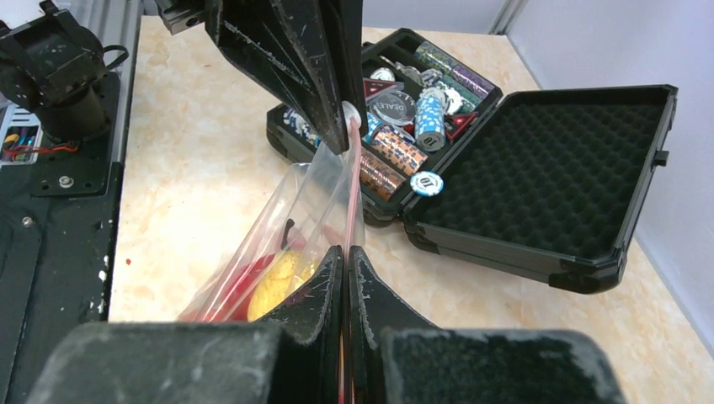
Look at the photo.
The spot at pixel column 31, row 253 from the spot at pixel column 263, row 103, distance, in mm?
Straight line: 328 mm.
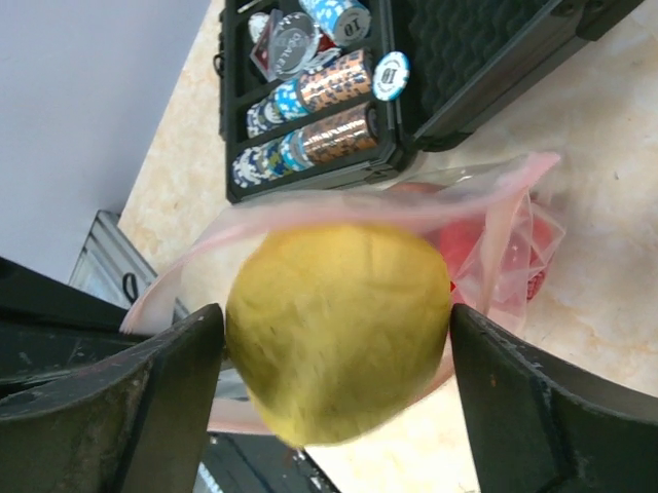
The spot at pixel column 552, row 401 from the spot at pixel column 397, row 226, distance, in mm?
Straight line: 73 mm.
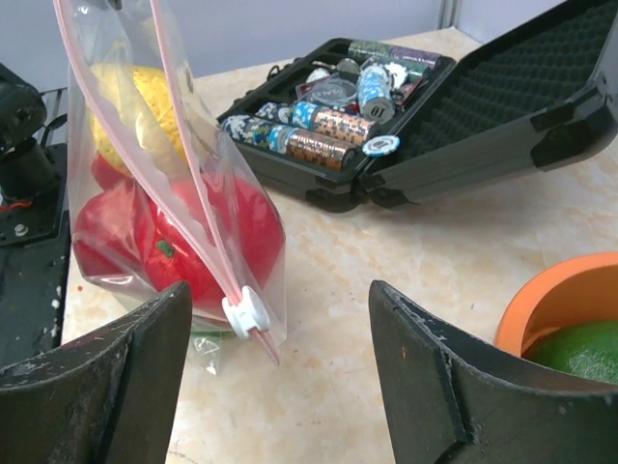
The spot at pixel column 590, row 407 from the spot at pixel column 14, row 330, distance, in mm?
Straight line: 455 mm.
